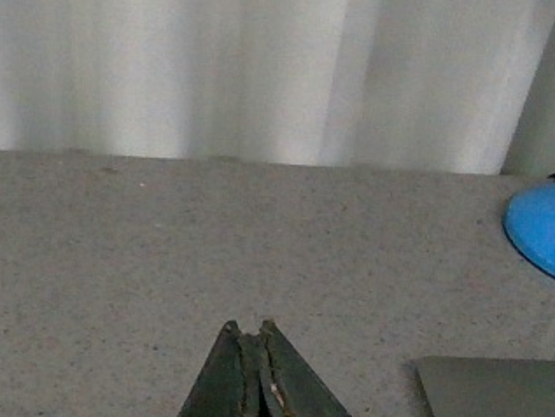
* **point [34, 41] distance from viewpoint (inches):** 22.4
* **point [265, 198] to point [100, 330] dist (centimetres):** 20.0
